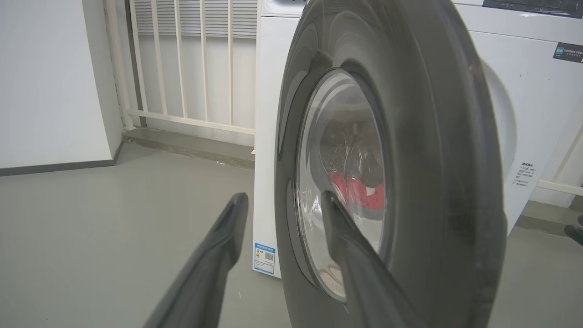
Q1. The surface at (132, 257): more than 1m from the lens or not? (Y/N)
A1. N

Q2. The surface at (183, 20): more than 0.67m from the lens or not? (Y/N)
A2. Y

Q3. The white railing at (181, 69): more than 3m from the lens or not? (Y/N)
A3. N

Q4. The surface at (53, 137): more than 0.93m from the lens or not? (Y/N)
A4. Y

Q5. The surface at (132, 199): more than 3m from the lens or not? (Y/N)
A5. N

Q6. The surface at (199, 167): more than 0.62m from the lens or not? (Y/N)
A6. Y

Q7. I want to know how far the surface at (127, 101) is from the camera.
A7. 1.66m

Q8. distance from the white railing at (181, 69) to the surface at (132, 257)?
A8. 1.21m

